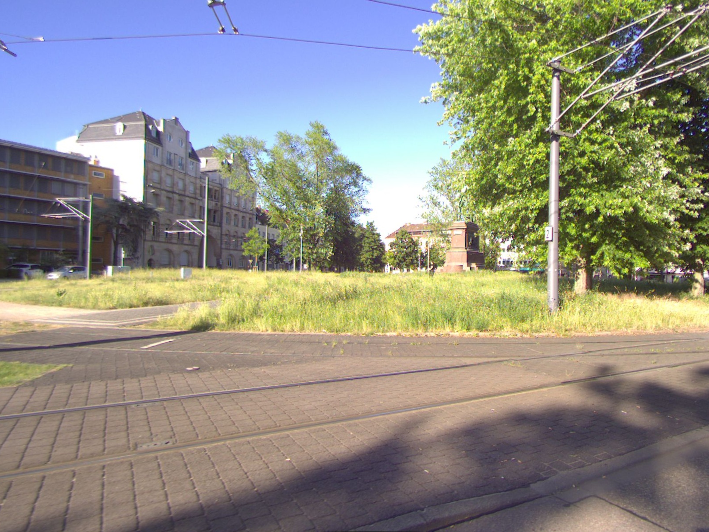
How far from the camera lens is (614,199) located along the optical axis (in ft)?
41.5

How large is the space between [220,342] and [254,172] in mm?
56848

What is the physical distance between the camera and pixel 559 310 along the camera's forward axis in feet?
37.9

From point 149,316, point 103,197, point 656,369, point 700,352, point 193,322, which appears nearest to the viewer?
point 656,369

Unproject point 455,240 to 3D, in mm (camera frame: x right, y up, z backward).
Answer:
(11489, 2699, -48882)

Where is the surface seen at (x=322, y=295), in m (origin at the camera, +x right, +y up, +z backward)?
(-0.93, -0.86, -12.91)

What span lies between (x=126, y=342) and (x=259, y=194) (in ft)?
179

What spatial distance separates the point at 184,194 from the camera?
250 ft

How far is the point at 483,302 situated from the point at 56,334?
9.74 metres

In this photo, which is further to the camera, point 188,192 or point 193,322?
point 188,192

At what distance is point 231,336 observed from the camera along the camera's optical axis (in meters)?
8.78

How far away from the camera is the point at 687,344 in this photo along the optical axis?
28.4ft

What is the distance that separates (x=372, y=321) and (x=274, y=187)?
174 ft

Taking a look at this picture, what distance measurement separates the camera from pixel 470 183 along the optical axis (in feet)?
59.9

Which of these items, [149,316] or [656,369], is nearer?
[656,369]

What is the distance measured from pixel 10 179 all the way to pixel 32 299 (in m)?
61.2

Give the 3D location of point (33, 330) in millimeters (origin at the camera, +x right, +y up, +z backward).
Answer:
(-6537, -1253, -9201)

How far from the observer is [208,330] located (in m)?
9.61

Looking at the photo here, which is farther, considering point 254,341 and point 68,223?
point 68,223

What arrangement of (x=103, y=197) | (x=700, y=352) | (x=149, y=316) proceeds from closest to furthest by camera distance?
(x=700, y=352)
(x=149, y=316)
(x=103, y=197)

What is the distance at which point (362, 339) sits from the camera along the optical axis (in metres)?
8.60

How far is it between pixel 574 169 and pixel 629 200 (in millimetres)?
2382

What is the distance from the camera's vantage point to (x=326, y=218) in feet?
206
